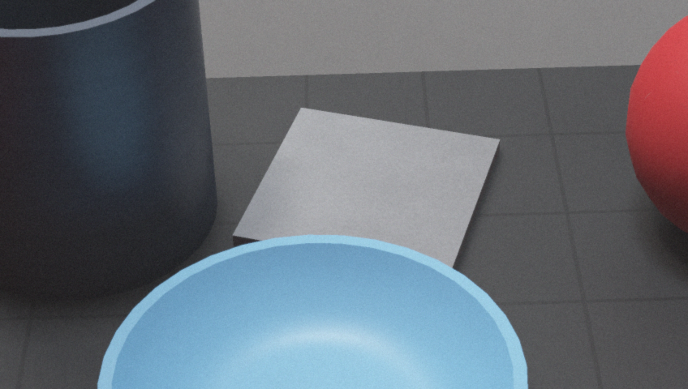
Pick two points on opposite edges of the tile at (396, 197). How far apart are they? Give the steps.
True size ≈ 5.7 cm
Edges: (264, 176), (477, 210)
Size in pixels = √((477 - 264)² + (210 - 176)²) = 216 px
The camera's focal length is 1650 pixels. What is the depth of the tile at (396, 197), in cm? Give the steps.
Depth = focal length · true size / size in pixels = 1650 · 5.7 / 216 = 43.5 cm
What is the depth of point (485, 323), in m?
0.372
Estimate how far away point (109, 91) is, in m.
0.373
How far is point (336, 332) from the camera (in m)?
0.390
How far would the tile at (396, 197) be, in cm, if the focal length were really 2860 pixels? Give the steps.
Depth = focal length · true size / size in pixels = 2860 · 5.7 / 216 = 75.5 cm
